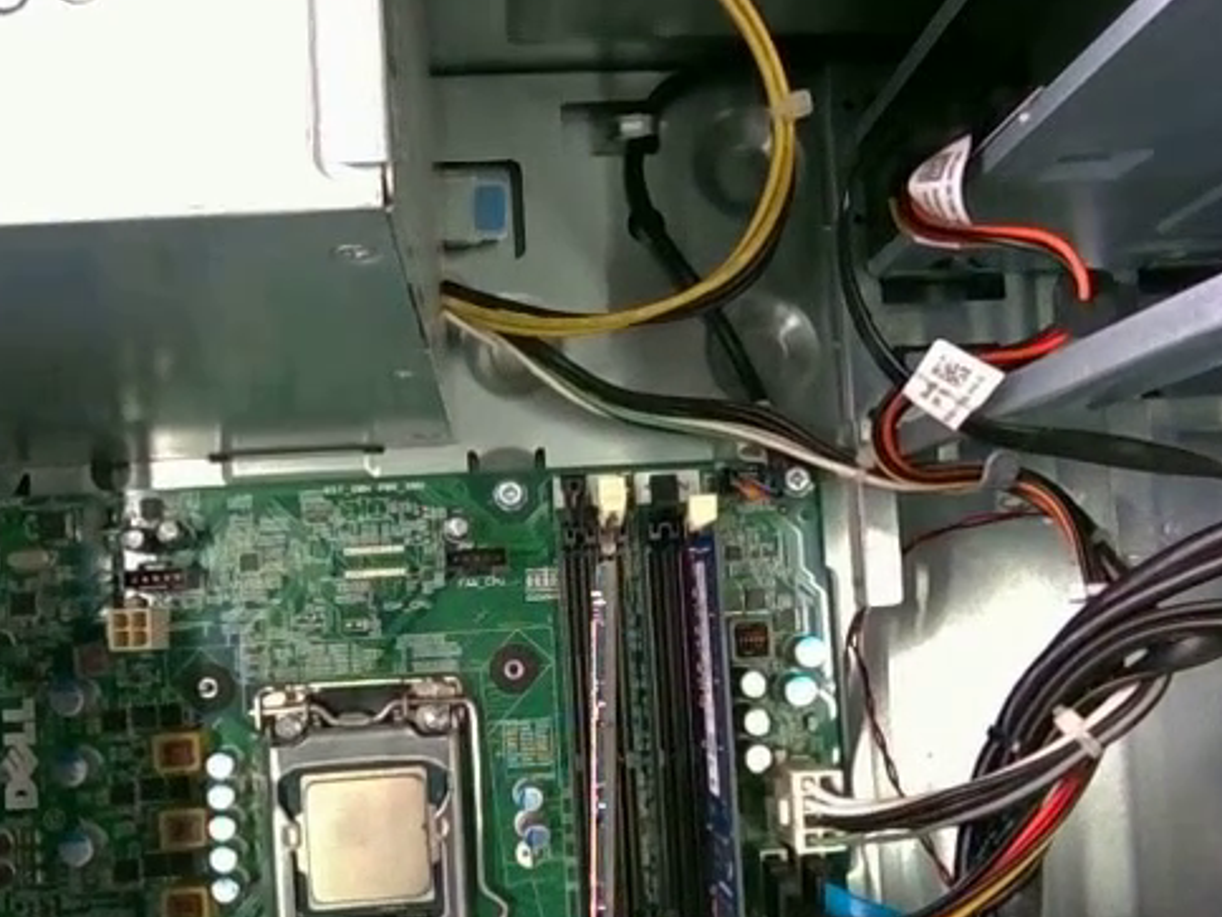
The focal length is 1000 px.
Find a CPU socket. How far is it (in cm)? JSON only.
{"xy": [372, 761], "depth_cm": 24.1}
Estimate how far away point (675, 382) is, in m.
0.264
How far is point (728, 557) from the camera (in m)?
0.252
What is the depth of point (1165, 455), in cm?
18.9
